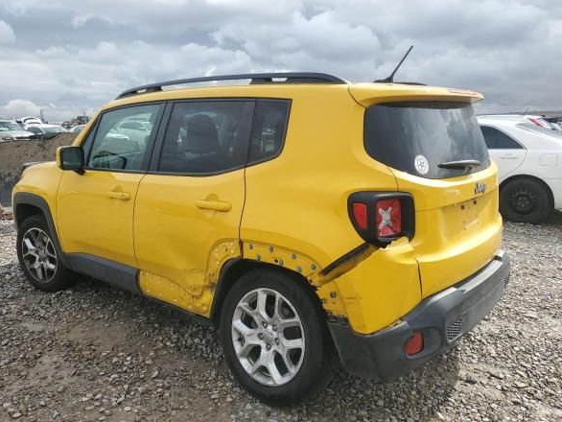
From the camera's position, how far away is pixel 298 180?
2.46 meters

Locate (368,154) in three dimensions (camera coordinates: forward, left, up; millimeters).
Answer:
(2352, -433, 277)

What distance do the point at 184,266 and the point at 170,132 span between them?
924 mm

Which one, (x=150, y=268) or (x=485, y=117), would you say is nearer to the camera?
(x=150, y=268)

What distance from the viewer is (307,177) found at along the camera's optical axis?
2.44 metres

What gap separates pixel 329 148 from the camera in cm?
243

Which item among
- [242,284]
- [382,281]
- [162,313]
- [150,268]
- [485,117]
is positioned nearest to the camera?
[382,281]

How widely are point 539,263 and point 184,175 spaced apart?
4.42 meters

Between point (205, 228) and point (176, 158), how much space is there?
2.00 feet

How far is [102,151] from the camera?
12.4 ft

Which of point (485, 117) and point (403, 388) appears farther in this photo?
point (485, 117)

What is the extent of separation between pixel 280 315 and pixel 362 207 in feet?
2.66

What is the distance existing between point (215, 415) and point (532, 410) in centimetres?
184

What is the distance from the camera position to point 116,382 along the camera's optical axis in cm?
302

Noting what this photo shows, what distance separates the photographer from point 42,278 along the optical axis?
445cm

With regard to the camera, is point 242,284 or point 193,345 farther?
point 193,345

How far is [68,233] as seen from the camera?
3.95m

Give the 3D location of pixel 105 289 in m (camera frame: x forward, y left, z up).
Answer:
(4.49, 1.66, -0.74)

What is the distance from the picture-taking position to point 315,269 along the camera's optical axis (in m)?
2.36

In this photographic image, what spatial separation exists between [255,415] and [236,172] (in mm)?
1386

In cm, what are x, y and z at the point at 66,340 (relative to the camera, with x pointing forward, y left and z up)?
(354, 159, -97)

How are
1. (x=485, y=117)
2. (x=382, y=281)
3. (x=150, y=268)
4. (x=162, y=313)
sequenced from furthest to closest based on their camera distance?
(x=485, y=117)
(x=162, y=313)
(x=150, y=268)
(x=382, y=281)

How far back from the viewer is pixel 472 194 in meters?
2.74
